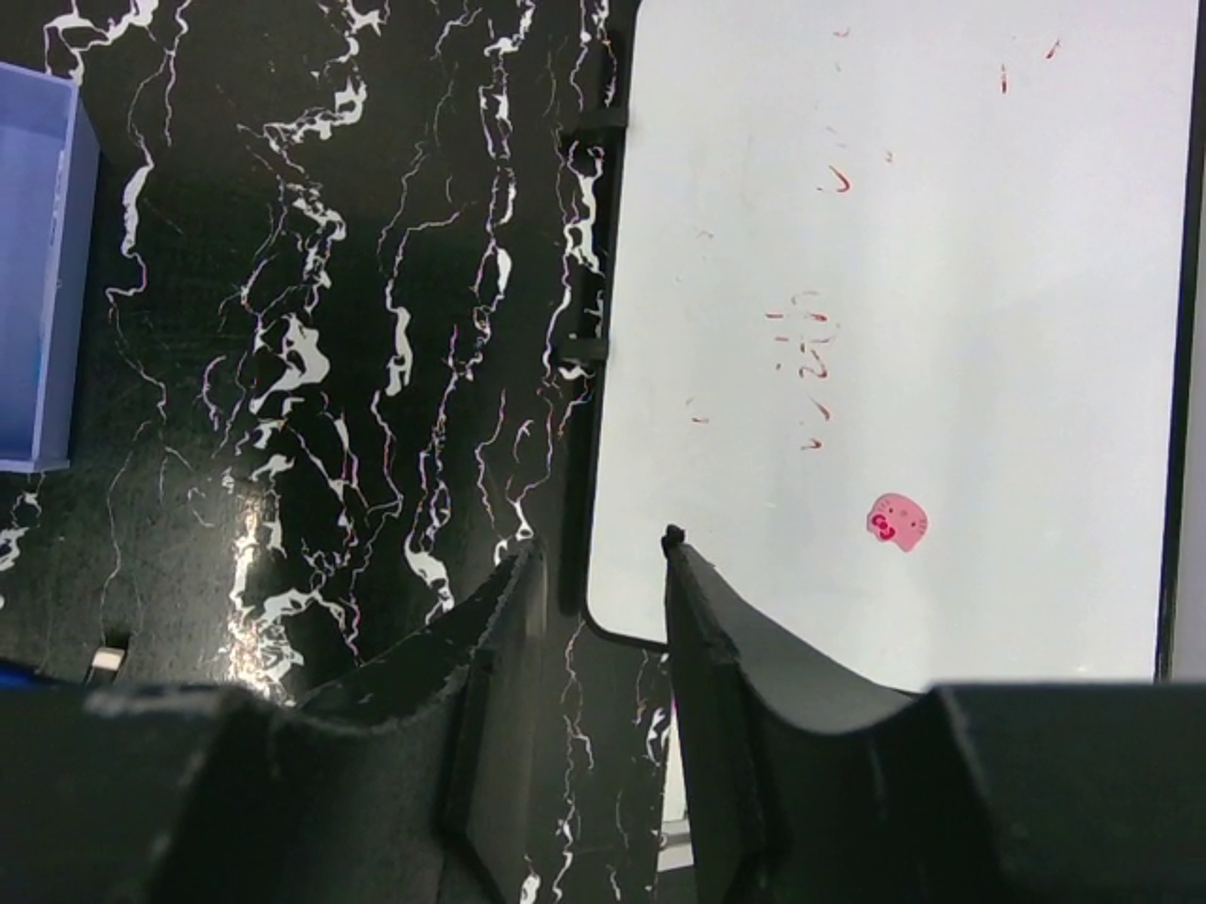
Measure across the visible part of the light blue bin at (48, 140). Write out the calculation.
Actual span ~ 17.0 cm
Opposite edges: (49, 78), (49, 469)
Span in the image = 469 - 78 = 391 px
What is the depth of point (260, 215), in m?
0.41
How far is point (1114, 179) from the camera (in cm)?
33.5
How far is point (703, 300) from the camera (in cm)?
43.3
